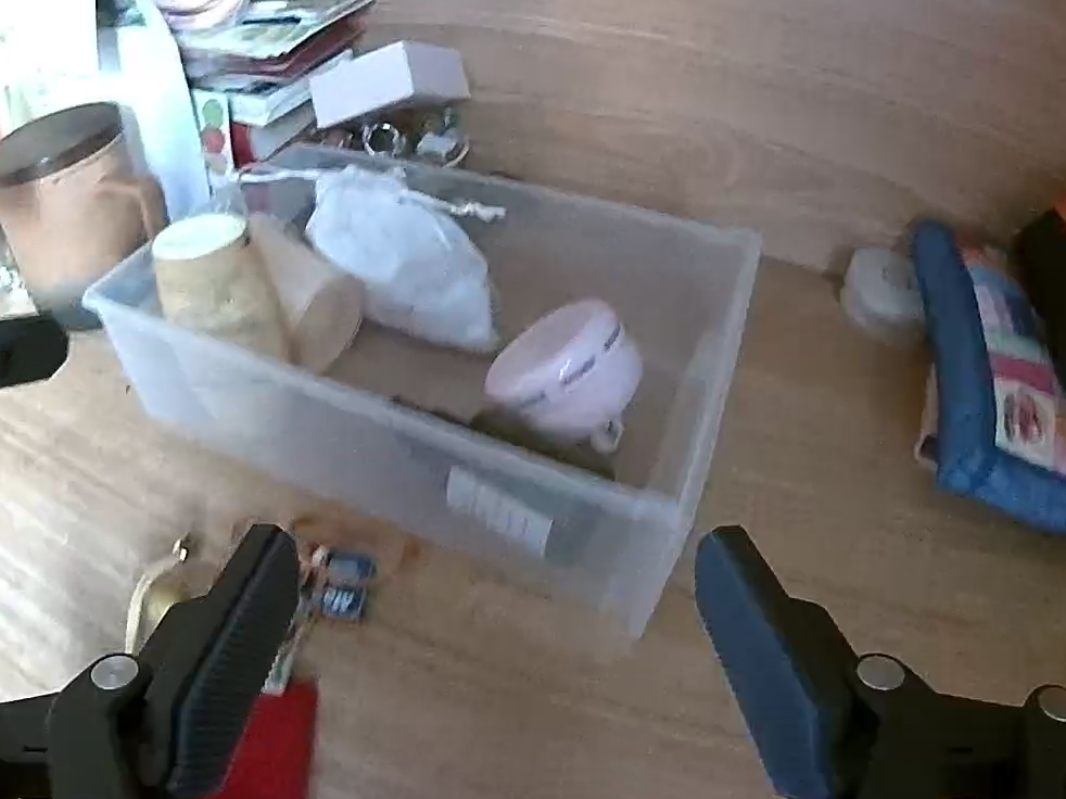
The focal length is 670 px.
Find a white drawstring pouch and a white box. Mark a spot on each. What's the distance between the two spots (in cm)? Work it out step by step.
White drawstring pouch: pixel (373, 227), depth ≈ 29.1 cm
White box: pixel (397, 75), depth ≈ 34.6 cm
Difference in the image plane ≈ 10.1 cm
Depth difference = 34.6 - 29.1 = 5.5 cm
Straight-line distance = √(difference in the image plane² + depth difference²) = √(10.1² + 5.5²) = 11.5 cm
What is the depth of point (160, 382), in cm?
26.9
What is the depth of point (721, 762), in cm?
19.0
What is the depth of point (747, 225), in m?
0.403
